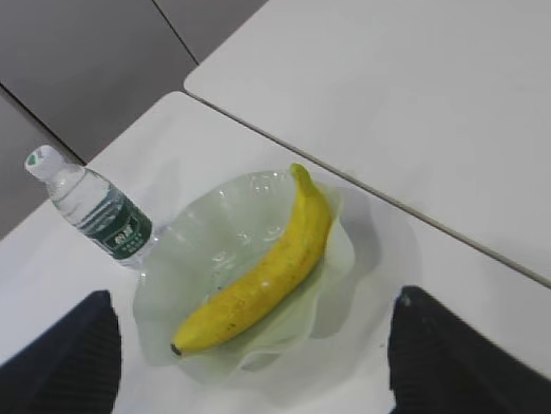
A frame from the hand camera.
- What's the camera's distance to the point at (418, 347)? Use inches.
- Depth: 4.0 in.
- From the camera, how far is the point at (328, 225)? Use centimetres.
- Looks like 47.6 cm.
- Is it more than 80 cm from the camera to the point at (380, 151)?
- No.
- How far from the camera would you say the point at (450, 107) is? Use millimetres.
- 556 mm, roughly.
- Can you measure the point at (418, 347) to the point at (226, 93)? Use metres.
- About 0.720 m apart.
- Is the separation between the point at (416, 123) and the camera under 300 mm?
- No.
